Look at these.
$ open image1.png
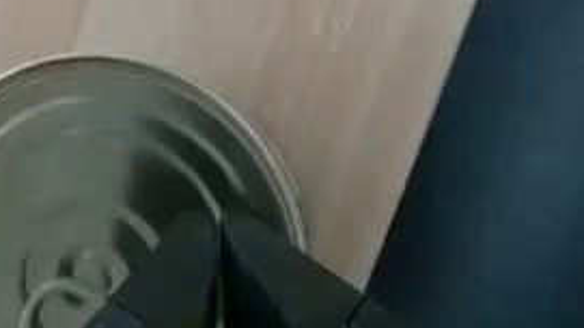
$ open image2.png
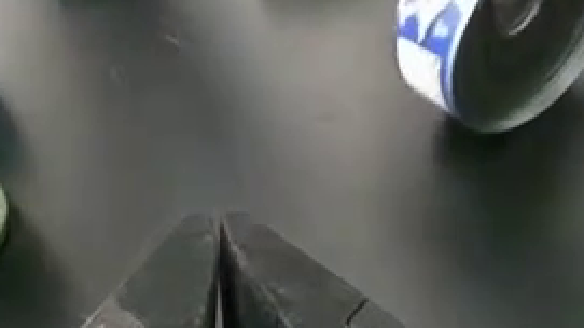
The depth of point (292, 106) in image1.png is 0.17 metres.
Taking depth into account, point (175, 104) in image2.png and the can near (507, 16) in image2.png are 0.17 metres apart.
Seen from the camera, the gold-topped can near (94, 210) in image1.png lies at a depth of 0.13 metres.
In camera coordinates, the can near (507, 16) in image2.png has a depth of 0.29 metres.
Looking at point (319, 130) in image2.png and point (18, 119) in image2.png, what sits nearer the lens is point (319, 130) in image2.png.
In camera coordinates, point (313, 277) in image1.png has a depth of 0.08 metres.
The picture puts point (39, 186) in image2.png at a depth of 0.35 metres.
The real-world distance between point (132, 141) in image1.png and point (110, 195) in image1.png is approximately 0.01 metres.
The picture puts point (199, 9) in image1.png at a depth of 0.17 metres.
